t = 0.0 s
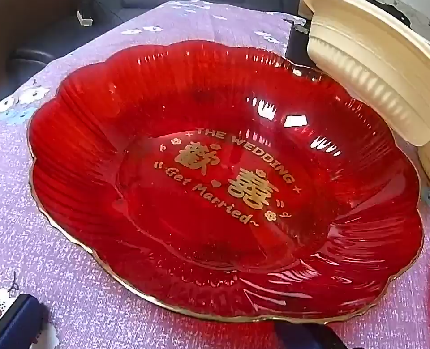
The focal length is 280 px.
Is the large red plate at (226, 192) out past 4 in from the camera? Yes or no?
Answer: Yes
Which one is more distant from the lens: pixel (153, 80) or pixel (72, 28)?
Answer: Pixel (72, 28)
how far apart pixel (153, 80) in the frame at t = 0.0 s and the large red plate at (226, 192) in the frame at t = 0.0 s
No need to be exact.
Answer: 4 in
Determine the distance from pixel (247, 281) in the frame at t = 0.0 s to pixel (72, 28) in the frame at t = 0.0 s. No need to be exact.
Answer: 57 in
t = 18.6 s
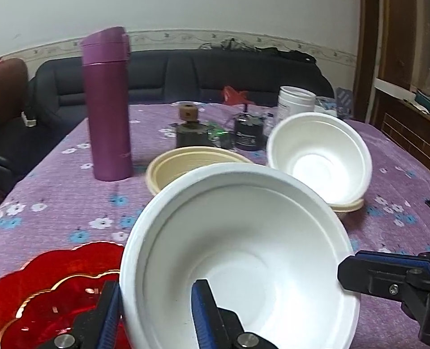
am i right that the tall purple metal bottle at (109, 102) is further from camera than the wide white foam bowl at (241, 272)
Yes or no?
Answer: Yes
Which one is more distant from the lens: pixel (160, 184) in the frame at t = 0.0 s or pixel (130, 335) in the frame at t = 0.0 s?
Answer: Pixel (160, 184) in the frame at t = 0.0 s
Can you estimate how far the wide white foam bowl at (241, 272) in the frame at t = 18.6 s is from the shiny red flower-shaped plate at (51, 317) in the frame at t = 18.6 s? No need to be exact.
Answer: 6 in
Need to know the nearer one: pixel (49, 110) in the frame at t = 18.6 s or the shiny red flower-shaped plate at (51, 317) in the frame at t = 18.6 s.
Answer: The shiny red flower-shaped plate at (51, 317) in the frame at t = 18.6 s
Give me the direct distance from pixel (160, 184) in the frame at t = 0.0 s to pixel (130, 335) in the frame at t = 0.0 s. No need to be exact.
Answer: 3 in
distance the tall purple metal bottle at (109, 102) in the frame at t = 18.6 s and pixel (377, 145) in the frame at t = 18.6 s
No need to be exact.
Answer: 25 in
